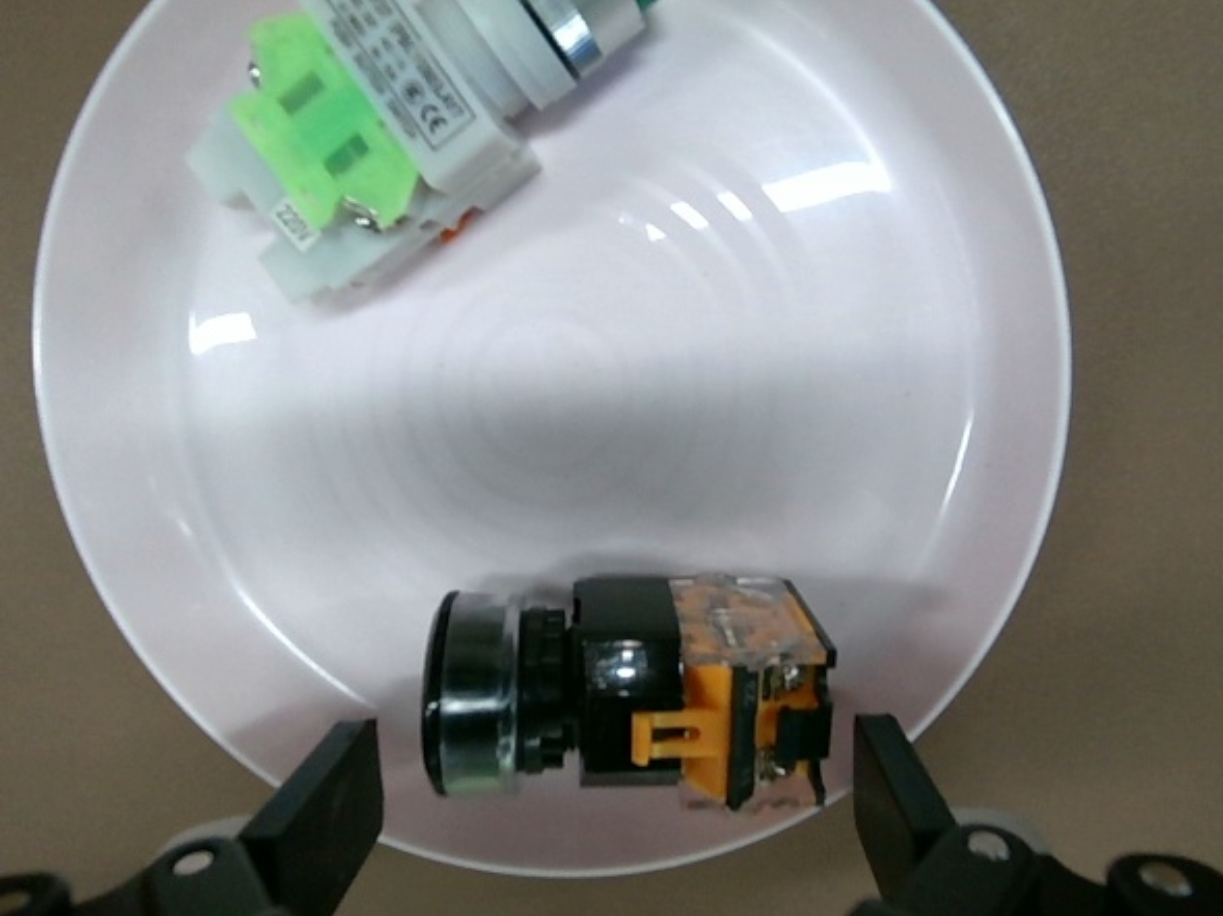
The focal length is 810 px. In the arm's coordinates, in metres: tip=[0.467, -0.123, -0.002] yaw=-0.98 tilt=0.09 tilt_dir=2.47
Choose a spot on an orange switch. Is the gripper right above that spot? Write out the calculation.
Orange switch: pixel (623, 690)
Going straight down, the gripper lands at: (616, 732)
Error right in the image ≈ 0.006 m
Error up in the image ≈ 0.023 m
Image right, in the arm's axes = (cos(yaw), sin(yaw)) = (cos(-0.98), sin(-0.98)) = (0.557, -0.830)
Image up, in the arm's axes = (-sin(yaw), cos(yaw)) = (0.830, 0.557)
Move = error right * image right + error up * image up = 0.006 * (0.557, -0.830) + 0.023 * (0.830, 0.557) = (0.022, 0.008) m
New position = tip + move = (0.467, -0.123) + (0.022, 0.008) = (0.489, -0.115) m
Length of the move = sqrt(0.022^2 + 0.008^2) = 0.023 m
Lined up (within 0.02 m)? 0.023 >= 0.02, so no
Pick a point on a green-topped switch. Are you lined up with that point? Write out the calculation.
Green-topped switch: pixel (416, 92)
Going straight down, the gripper lands at: (616, 732)
Error right in the image ≈ -0.025 m
Error up in the image ≈ 0.119 m
Image right, in the arm's axes = (cos(yaw), sin(yaw)) = (cos(-0.98), sin(-0.98)) = (0.557, -0.830)
Image up, in the arm's axes = (-sin(yaw), cos(yaw)) = (0.830, 0.557)
Move = error right * image right + error up * image up = -0.025 * (0.557, -0.830) + 0.119 * (0.830, 0.557) = (0.085, 0.087) m
New position = tip + move = (0.467, -0.123) + (0.085, 0.087) = (0.552, -0.036) m
Length of the move = sqrt(0.085^2 + 0.087^2) = 0.122 m
Lined up (within 0.02 m)? 0.122 >= 0.02, so no
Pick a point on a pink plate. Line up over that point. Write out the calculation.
Pink plate: pixel (623, 374)
Going straight down, the gripper lands at: (616, 732)
Error right in the image ≈ 0.003 m
Error up in the image ≈ 0.073 m
Image right, in the arm's axes = (cos(yaw), sin(yaw)) = (cos(-0.98), sin(-0.98)) = (0.557, -0.830)
Image up, in the arm's axes = (-sin(yaw), cos(yaw)) = (0.830, 0.557)
Move = error right * image right + error up * image up = 0.003 * (0.557, -0.830) + 0.073 * (0.830, 0.557) = (0.062, 0.038) m
New position = tip + move = (0.467, -0.123) + (0.062, 0.038) = (0.529, -0.085) m
Length of the move = sqrt(0.062^2 + 0.038^2) = 0.073 m
Lined up to begin with (within 0.02 m)? 0.073 >= 0.02, so no
